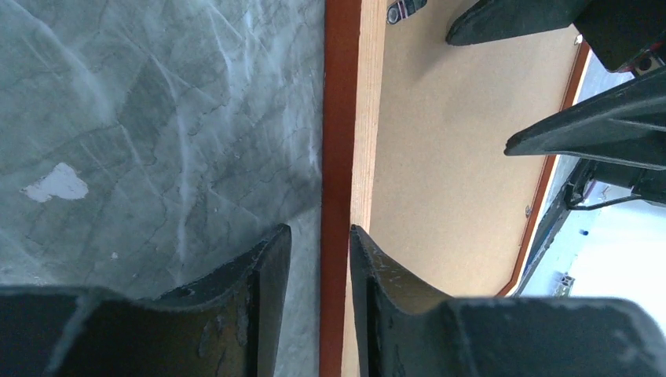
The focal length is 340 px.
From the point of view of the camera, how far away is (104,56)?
0.289 ft

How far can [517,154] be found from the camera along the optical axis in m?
0.147

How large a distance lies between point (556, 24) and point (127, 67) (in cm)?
20.2

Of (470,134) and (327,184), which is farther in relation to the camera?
(470,134)

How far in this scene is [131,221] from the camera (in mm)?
106

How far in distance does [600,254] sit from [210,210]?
124.1 centimetres

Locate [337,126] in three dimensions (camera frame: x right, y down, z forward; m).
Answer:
(0.002, -0.027, 0.143)

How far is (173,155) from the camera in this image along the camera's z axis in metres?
0.109

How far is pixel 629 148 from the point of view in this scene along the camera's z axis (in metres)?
0.149

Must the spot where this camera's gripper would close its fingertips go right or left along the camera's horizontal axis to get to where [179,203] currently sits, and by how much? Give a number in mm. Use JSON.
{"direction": "left", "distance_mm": 46}

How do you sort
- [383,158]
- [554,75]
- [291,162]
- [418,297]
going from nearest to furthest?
1. [418,297]
2. [291,162]
3. [383,158]
4. [554,75]

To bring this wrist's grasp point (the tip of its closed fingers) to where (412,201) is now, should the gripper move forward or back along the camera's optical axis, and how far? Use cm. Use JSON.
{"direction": "forward", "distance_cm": 6.0}

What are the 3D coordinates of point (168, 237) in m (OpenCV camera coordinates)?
(-0.056, 0.016, 0.116)

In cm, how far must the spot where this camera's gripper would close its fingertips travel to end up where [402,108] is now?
7.6

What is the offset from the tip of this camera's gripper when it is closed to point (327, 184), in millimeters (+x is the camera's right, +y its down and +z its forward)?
(4, -20, 8)

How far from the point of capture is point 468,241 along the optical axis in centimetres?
29.6

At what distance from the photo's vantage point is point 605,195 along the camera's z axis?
24.32 inches

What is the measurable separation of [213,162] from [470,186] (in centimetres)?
20.4

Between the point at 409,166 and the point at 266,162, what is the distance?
93mm

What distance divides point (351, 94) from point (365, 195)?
48 mm

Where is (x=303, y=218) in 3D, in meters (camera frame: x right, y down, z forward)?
(-0.013, 0.013, 0.159)

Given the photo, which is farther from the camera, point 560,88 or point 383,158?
point 560,88

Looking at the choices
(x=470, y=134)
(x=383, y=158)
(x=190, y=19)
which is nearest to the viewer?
(x=190, y=19)

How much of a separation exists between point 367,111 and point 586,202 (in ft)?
2.110

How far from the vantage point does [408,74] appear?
0.166m

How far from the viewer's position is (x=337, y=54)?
0.132 m
